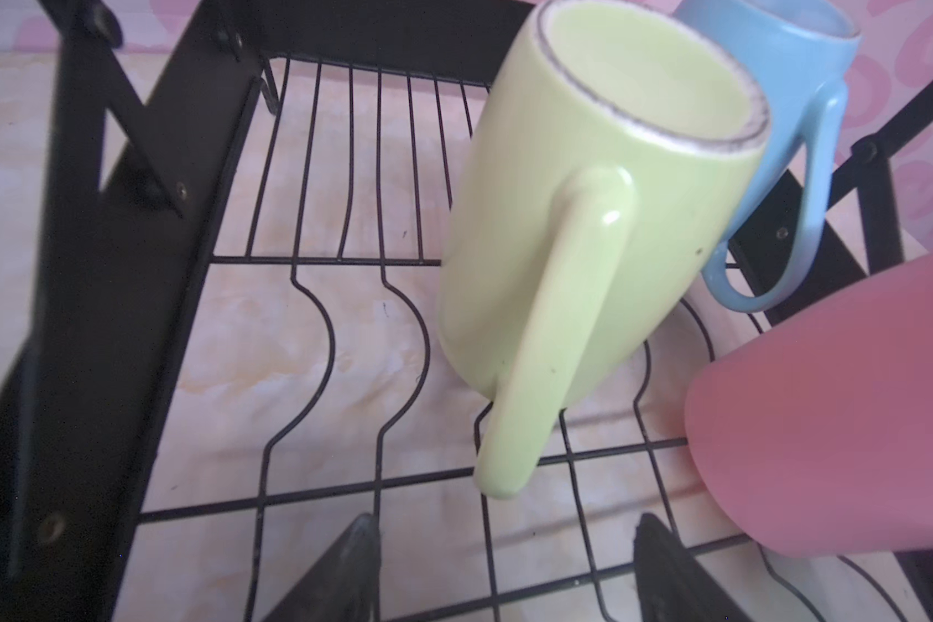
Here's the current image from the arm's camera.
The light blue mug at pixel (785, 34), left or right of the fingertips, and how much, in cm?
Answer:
Something like 9.1 cm right.
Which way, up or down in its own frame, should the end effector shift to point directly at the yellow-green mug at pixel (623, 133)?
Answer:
It's up.
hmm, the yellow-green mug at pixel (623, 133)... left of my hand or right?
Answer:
Should be right.
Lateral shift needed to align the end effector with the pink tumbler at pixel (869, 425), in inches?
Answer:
Around 3.9 in right.
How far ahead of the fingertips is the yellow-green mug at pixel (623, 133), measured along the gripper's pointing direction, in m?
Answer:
Approximately 0.014 m.
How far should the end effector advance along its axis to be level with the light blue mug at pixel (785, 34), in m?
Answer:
0.084 m along the approach axis.
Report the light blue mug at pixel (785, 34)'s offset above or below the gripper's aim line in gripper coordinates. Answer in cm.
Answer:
Move the gripper 11.2 cm up.
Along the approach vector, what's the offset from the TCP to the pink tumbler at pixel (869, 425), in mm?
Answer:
Looks like 16 mm.
